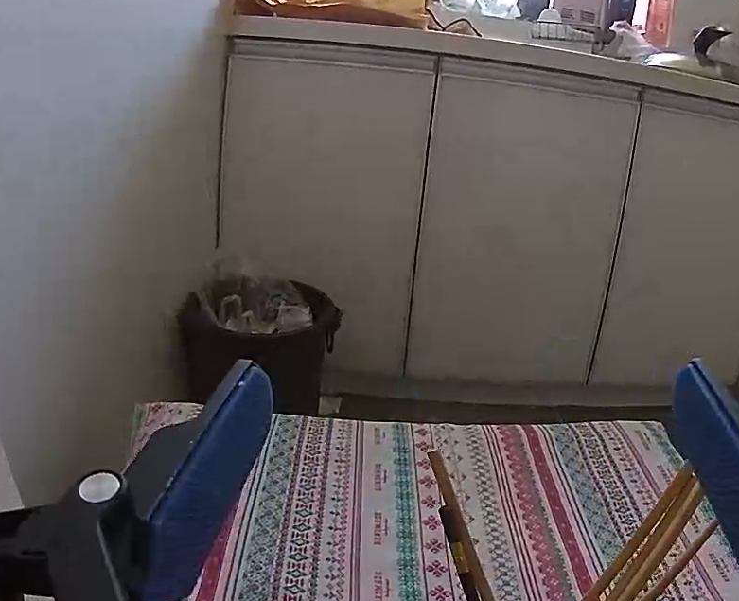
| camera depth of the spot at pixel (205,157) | 99.8 cm |
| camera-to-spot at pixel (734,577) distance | 41.7 cm |
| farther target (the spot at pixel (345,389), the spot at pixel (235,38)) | the spot at pixel (345,389) |
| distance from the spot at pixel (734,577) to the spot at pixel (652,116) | 86.8 cm |
